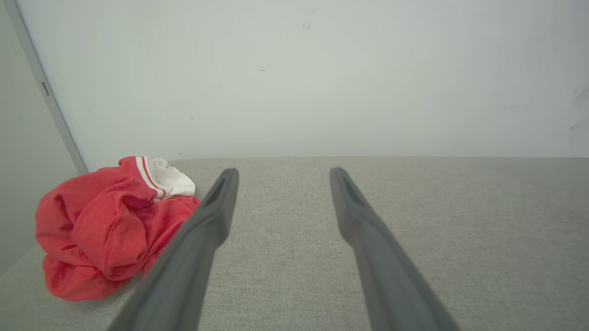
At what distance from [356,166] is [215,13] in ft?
1.545

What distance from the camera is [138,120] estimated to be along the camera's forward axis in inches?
25.43

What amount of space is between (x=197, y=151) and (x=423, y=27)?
26.46 inches

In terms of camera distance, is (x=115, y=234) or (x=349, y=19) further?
(x=349, y=19)

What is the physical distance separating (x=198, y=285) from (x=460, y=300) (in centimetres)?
24.7

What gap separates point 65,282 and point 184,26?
1.811 feet

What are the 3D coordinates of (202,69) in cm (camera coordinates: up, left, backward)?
(24.5, 23.4, -57.4)

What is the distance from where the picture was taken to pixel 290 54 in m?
0.553

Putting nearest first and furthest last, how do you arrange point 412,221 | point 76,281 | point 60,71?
point 76,281
point 412,221
point 60,71

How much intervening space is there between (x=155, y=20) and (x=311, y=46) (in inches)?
14.82

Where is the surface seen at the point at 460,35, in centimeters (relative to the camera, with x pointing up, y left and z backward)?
(30.2, -38.6, -51.9)

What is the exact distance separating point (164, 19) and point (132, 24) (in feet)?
0.275

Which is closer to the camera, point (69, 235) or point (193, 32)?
point (69, 235)

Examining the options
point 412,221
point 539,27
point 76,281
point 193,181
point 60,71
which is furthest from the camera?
point 60,71

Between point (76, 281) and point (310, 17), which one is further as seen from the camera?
point (310, 17)

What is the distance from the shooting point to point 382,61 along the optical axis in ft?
1.809

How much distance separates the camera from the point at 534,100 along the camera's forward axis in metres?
0.579

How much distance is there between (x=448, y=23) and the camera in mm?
508

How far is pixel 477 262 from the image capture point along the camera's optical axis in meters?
0.243

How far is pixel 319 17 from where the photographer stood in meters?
0.513

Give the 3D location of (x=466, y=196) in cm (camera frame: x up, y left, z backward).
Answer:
(-4.6, -25.4, -34.2)

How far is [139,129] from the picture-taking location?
659 millimetres

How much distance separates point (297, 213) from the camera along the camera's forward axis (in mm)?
320
